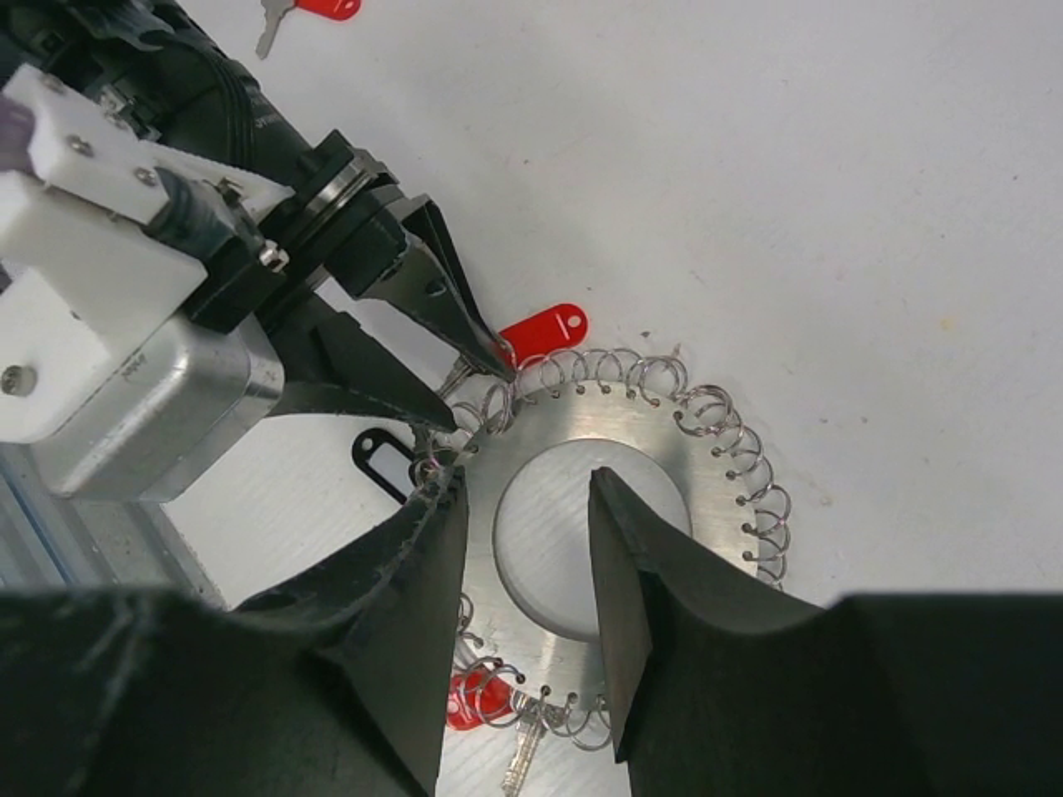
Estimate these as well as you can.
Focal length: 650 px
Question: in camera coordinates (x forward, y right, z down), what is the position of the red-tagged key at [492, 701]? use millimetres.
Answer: 275, -18, 127

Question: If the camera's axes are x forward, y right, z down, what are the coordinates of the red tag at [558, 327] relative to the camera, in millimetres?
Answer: 305, 12, -35

